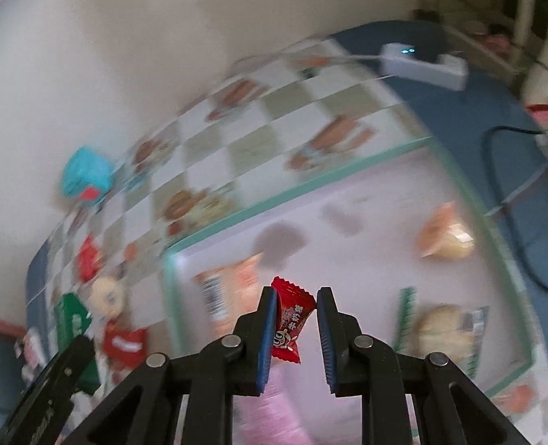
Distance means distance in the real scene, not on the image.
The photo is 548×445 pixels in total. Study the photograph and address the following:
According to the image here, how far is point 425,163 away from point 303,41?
1.037 ft

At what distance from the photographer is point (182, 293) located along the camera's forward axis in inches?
9.76

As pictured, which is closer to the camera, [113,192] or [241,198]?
[241,198]

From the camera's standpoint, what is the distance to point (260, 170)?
28.0 cm

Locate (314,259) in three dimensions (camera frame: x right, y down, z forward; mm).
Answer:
(36, 33, 219)

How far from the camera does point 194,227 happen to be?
11.23 inches

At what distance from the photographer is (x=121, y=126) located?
1.242 feet

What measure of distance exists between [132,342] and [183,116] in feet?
1.155

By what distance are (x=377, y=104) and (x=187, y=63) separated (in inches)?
12.06

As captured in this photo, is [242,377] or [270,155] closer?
[242,377]

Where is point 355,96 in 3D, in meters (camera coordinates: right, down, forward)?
(0.099, -0.160, 0.274)

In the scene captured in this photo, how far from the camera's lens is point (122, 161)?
0.418 meters

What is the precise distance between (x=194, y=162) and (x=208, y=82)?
0.170 metres

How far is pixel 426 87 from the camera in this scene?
0.247 metres

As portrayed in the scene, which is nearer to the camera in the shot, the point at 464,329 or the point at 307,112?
the point at 464,329

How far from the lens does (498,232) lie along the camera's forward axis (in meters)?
0.163

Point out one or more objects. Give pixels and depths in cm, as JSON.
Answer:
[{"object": "red candy", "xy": [289, 320], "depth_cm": 11.6}]

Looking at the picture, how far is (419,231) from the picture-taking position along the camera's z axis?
0.633 ft
